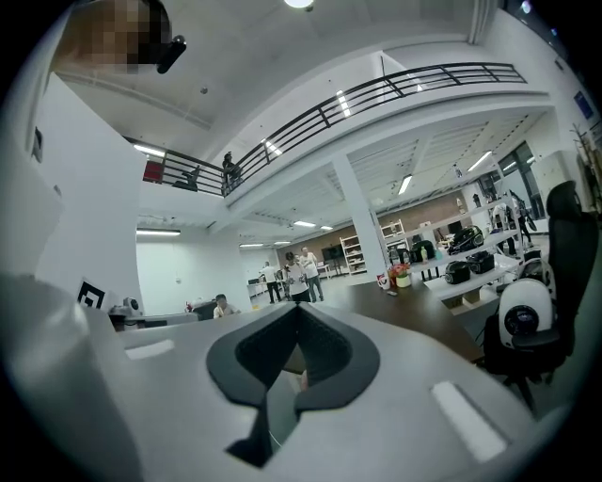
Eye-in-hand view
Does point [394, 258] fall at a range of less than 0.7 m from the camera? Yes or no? no
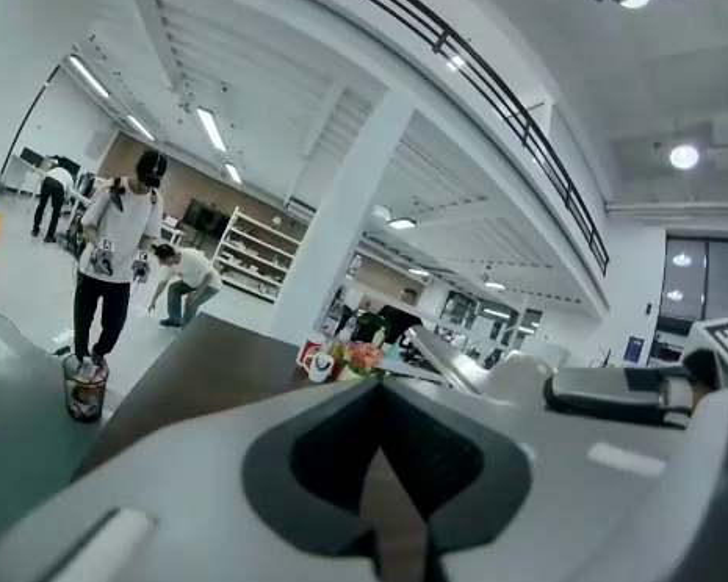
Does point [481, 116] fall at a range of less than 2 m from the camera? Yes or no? yes
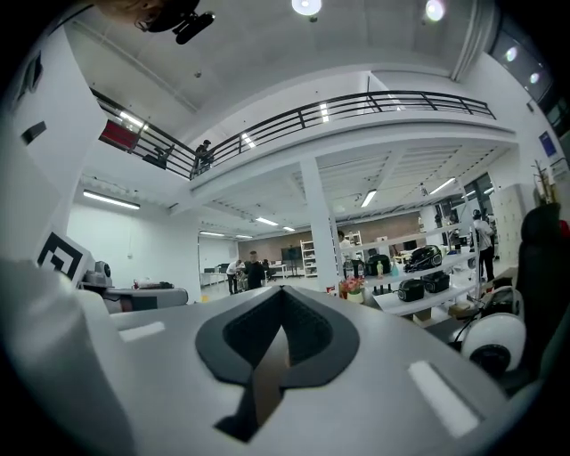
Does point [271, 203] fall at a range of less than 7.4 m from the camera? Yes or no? yes
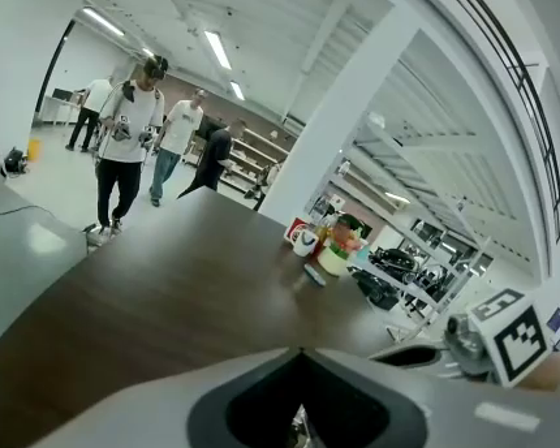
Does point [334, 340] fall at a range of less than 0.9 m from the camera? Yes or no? yes
